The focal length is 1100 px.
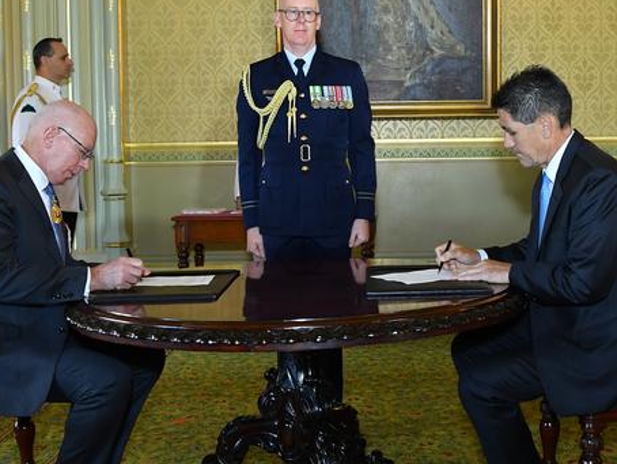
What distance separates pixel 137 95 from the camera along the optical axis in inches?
309

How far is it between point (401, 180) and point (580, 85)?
1.41 meters

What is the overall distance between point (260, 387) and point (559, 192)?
2332mm

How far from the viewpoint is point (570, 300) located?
2.87m

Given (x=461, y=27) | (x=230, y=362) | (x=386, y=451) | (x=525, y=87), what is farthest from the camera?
(x=461, y=27)

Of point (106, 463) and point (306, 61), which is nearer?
point (106, 463)

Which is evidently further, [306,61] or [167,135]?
[167,135]

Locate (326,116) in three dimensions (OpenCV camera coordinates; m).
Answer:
(0.07, -0.44, 4.19)

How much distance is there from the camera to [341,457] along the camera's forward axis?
9.75 feet

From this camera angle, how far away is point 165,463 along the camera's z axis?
3875mm

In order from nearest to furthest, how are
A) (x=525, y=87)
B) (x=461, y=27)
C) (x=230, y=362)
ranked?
(x=525, y=87)
(x=230, y=362)
(x=461, y=27)

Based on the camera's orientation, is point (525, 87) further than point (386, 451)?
No

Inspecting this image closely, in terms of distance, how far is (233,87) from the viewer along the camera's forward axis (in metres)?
7.78

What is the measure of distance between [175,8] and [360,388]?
3781 mm

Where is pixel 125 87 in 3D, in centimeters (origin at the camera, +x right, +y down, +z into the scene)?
(-130, -102, 784)

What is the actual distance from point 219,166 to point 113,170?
74 cm

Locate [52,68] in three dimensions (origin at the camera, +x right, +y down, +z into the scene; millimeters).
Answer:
(-1447, -921, 6221)

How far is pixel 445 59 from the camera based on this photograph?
24.9 feet

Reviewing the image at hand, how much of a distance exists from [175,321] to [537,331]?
108cm

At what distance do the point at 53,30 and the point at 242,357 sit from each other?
3073 millimetres

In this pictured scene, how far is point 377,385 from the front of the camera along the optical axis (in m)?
5.06

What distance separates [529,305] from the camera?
122 inches

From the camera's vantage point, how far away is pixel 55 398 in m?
3.11
